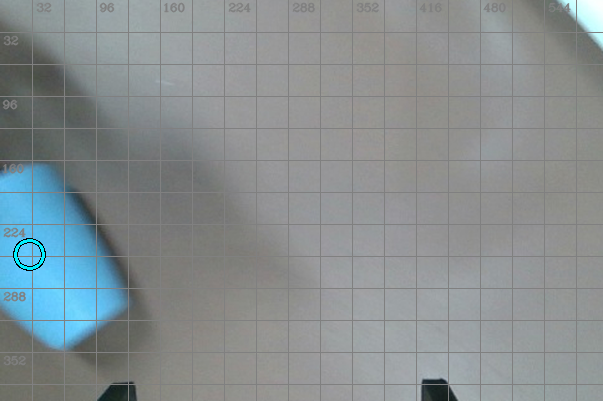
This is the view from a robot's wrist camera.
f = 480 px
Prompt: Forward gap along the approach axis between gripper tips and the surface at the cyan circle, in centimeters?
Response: Roughly 13.1 cm.

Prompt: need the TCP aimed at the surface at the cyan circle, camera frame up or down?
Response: Up.

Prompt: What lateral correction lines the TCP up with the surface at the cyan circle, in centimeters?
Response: 16.0 cm left.

